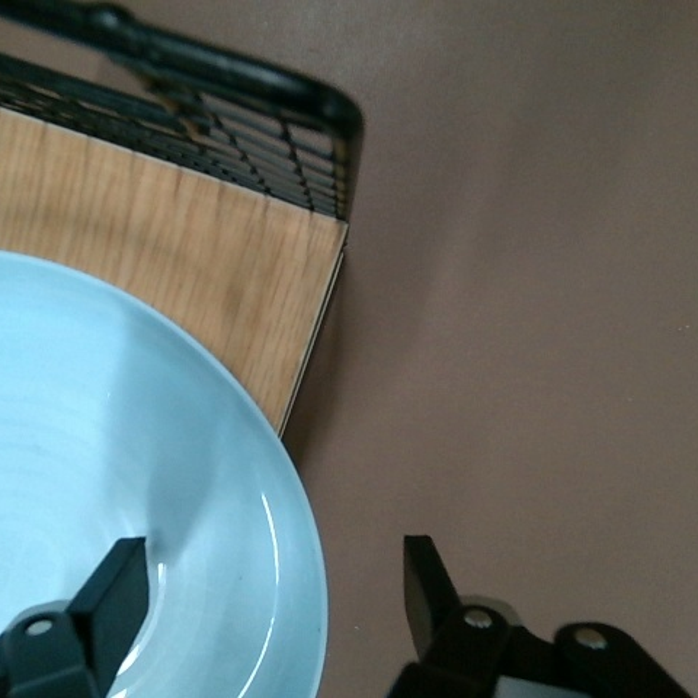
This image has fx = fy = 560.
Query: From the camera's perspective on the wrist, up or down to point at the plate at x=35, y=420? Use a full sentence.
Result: In the wrist camera image, pointing straight at the plate requires the gripper to move up.
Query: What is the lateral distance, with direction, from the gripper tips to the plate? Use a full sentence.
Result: The sideways correction needed to align the end effector with the plate is 66 mm to the left.
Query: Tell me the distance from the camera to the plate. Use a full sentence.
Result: In camera coordinates, the plate has a depth of 156 mm.
